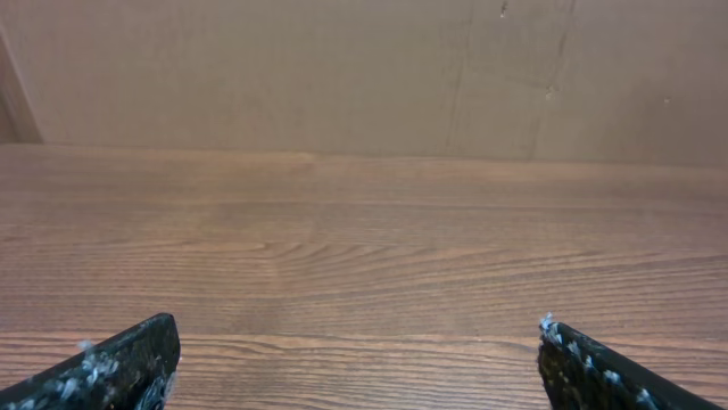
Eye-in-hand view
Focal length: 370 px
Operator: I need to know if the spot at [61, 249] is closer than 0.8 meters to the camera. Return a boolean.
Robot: true
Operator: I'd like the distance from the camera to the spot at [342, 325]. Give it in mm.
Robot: 312 millimeters
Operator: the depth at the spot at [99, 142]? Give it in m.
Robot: 0.61 meters
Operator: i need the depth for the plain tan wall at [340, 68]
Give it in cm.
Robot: 56 centimeters
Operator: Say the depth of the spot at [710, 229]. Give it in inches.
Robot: 18 inches
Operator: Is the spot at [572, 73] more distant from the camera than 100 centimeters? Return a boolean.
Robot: false
